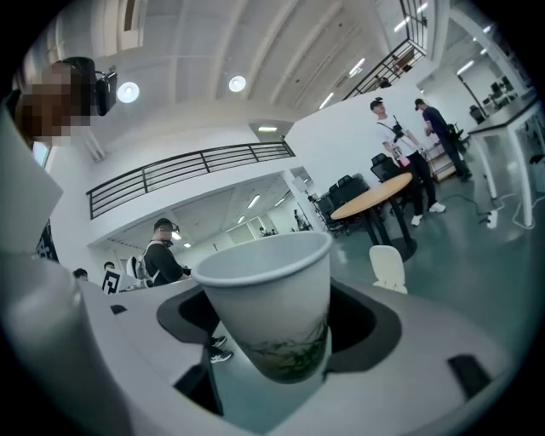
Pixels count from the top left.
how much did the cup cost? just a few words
can't tell from a photo
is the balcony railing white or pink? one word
black
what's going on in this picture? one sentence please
a cup is held between gripper jaws in a big open indoor space, with several people standing around and some tables and chairs in the background.
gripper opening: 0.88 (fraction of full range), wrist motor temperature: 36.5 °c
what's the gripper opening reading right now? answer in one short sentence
the gripper opening is 0.88 of its full range.
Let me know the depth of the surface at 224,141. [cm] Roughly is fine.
Maybe 336 cm.
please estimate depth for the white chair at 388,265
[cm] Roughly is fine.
Depth: 47 cm.
